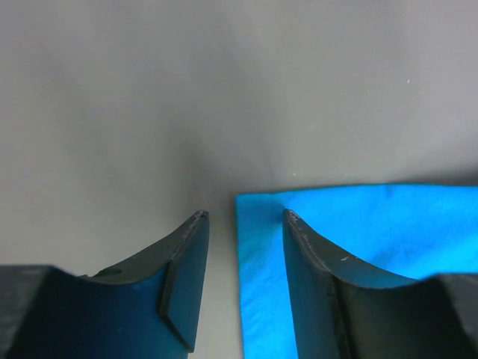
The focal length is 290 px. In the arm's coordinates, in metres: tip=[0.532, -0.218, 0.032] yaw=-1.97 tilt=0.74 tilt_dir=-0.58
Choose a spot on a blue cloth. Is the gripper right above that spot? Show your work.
Blue cloth: pixel (415, 231)
Spot straight below the gripper: (243, 215)
Error right in the image ≈ 0.100 m
Error up in the image ≈ -0.014 m
Image right, in the arm's axes = (cos(yaw), sin(yaw)) = (cos(-1.97), sin(-1.97)) = (-0.389, -0.921)
Image up, in the arm's axes = (-sin(yaw), cos(yaw)) = (0.921, -0.389)
Move = error right · image right + error up · image up = 0.100 · (-0.389, -0.921) + (-0.014) · (0.921, -0.389) = (-0.052, -0.087) m
New position = tip + move = (0.532, -0.218) + (-0.052, -0.087) = (0.480, -0.305) m
Distance to move = √((-0.052)² + (-0.087)²) = 0.101 m
Lined up (within 0.02 m)? 0.101 ≥ 0.02, so no
